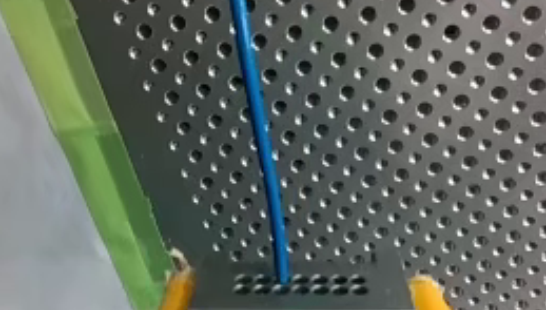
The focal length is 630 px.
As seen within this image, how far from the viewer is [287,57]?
1.172ft

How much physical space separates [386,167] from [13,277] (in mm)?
295

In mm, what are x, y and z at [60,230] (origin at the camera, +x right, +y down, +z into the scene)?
(-149, 53, 446)

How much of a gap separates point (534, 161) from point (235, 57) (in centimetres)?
18.4

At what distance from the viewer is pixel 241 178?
403 millimetres

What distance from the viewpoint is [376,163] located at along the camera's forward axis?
0.386 meters

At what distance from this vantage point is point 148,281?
45.6 centimetres

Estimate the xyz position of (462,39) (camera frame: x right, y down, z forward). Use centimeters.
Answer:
(10.1, -6.1, 34.0)

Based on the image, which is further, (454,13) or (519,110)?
(519,110)

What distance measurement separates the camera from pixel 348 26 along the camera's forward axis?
344mm

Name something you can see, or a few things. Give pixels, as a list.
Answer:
- dark rectangular connector (296, 300)

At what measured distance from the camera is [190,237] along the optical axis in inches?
16.89

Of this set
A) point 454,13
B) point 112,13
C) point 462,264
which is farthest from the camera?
point 462,264

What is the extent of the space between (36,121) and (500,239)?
301 millimetres

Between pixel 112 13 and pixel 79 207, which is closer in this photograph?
pixel 112 13

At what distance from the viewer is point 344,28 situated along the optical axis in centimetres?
34.5

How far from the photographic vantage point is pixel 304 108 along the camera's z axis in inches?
14.62

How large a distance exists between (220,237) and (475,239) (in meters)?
0.168
